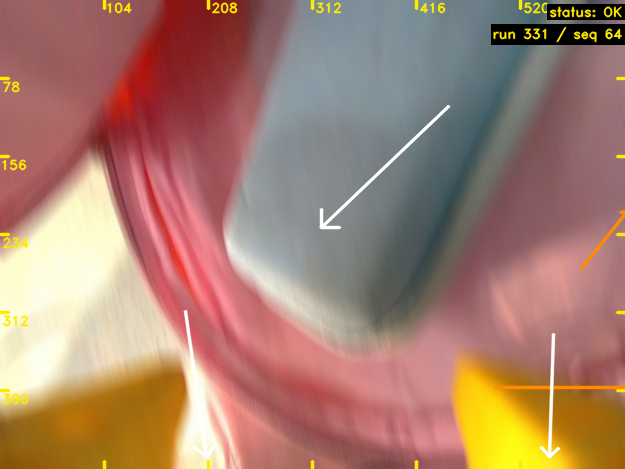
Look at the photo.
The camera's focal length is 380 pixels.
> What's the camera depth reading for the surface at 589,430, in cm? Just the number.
6
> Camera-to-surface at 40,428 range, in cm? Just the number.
7
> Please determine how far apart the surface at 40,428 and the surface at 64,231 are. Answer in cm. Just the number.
39
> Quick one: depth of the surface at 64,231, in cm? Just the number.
39
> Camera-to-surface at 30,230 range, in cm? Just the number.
44
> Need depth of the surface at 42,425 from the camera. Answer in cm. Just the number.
7
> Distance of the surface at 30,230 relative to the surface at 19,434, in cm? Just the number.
47
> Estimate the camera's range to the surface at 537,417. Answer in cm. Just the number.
6
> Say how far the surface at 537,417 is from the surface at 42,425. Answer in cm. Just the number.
9
